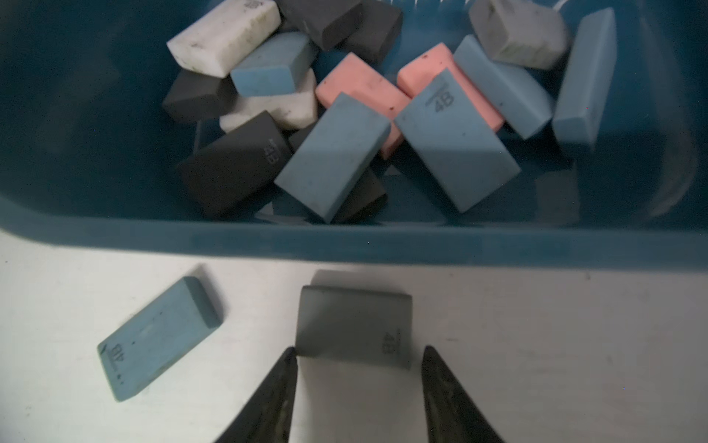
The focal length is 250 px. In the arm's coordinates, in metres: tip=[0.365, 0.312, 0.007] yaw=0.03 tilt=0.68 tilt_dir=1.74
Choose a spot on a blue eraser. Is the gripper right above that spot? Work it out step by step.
Blue eraser: at (458, 146)
Where the gripper would land: (357, 361)
Error right in the picture ≈ 0.038 m
Error up in the picture ≈ 0.072 m
Picture right, in the arm's axes = (cos(yaw), sin(yaw)) = (cos(0.03), sin(0.03)) = (1.000, 0.030)
Picture up, in the arm's axes = (-sin(yaw), cos(yaw)) = (-0.030, 1.000)
Move = error right × picture right + error up × picture up = 0.038 × (1.000, 0.030) + 0.072 × (-0.030, 1.000) = (0.036, 0.073) m
Goal = tip + move = (0.365, 0.312) + (0.036, 0.073) = (0.401, 0.385) m
Length of the move = √(0.036² + 0.073²) = 0.081 m
Lined up (within 0.02 m)? 0.081 ≥ 0.02, so no
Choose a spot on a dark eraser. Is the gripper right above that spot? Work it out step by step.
Dark eraser: at (200, 97)
Where the gripper would land: (357, 361)
Error right in the picture ≈ -0.060 m
Error up in the picture ≈ 0.094 m
Picture right, in the arm's axes = (cos(yaw), sin(yaw)) = (cos(0.03), sin(0.03)) = (1.000, 0.030)
Picture up, in the arm's axes = (-sin(yaw), cos(yaw)) = (-0.030, 1.000)
Move = error right × picture right + error up × picture up = -0.060 × (1.000, 0.030) + 0.094 × (-0.030, 1.000) = (-0.063, 0.092) m
Goal = tip + move = (0.365, 0.312) + (-0.063, 0.092) = (0.302, 0.404) m
Length of the move = √((-0.063)² + 0.092²) = 0.112 m
Lined up (within 0.02 m)? 0.112 ≥ 0.02, so no
